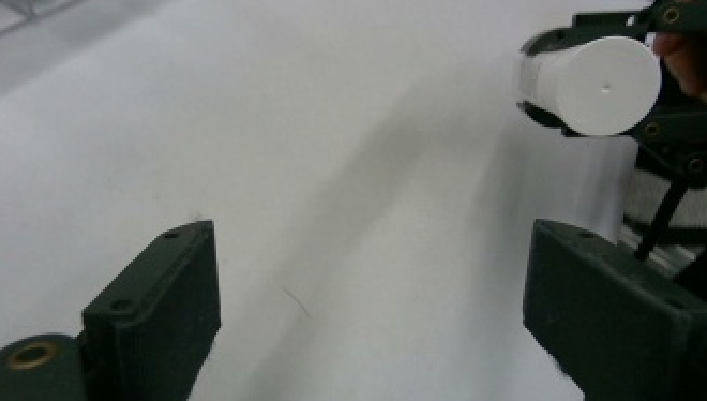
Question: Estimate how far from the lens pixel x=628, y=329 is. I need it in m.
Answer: About 0.073 metres from the camera.

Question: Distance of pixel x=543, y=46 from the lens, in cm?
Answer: 17.9 centimetres or so.

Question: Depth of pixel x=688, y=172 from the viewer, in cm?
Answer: It's about 18.0 centimetres away.

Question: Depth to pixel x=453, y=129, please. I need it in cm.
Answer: 25.5 centimetres, roughly.

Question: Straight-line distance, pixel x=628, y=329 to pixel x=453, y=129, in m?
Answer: 0.191 metres or so.

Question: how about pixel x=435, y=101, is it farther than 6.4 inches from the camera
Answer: yes

